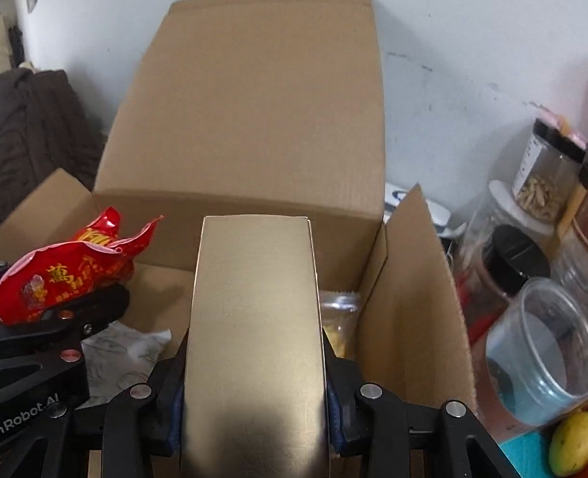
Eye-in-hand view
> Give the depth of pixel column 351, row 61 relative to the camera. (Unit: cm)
20.9 centimetres.
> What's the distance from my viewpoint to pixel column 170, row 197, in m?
0.202 metres.
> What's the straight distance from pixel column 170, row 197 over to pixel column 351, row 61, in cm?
18.3 centimetres.
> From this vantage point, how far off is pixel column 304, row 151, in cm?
20.1 centimetres.
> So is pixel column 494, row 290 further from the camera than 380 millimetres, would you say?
No.
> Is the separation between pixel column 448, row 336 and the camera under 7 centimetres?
No.
